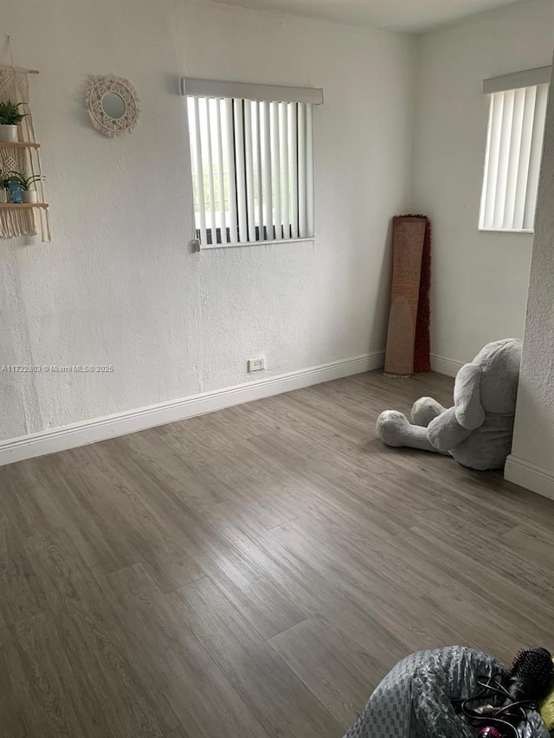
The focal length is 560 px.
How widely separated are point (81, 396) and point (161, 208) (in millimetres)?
1169

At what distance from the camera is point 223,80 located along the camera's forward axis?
10.7 ft

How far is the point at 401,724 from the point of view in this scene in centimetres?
118

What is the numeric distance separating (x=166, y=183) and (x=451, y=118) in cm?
208

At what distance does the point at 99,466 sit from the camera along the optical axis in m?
2.96

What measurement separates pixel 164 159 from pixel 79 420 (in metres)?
1.56

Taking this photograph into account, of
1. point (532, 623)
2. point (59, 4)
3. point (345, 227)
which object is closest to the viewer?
point (532, 623)

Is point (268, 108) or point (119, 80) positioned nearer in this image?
point (119, 80)

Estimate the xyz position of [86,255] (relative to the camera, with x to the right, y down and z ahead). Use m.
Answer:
(-1.03, -0.61, 3.04)

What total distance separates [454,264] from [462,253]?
0.10 m

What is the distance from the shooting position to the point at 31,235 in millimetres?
2859

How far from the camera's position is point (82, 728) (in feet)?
4.91

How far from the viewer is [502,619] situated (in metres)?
1.84

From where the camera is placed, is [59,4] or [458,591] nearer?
[458,591]

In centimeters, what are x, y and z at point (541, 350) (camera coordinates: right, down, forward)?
(116, -8, 248)

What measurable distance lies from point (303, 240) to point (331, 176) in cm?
49

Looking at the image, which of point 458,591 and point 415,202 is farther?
point 415,202

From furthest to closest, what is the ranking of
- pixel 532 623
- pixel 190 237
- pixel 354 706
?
pixel 190 237 > pixel 532 623 > pixel 354 706

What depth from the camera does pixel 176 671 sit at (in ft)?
5.47

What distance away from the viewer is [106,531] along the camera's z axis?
2.37 m

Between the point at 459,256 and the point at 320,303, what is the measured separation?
105 cm

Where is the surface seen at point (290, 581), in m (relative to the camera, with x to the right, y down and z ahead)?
(0.05, 0.77, 2.04)

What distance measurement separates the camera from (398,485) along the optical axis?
2.71 metres
